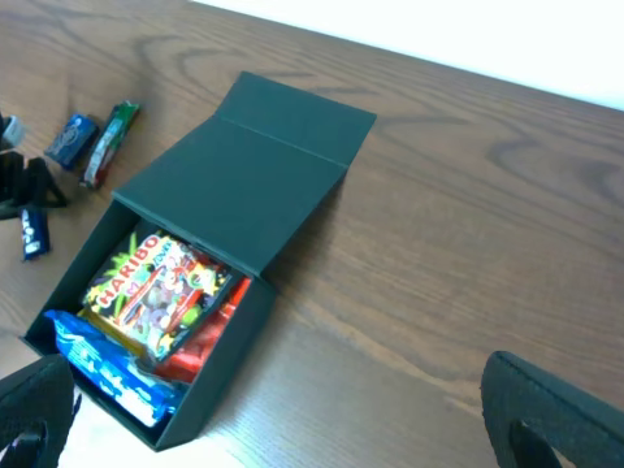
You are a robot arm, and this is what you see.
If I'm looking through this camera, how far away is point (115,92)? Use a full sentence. Relative to the camera, point (115,92) sits at a depth of 60.3 cm.
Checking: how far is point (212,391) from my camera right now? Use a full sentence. The depth of point (212,391) is 41.4 cm.
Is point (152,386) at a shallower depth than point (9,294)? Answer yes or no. Yes.
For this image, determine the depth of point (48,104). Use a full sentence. The distance from the camera to point (48,104) is 61.9 cm.
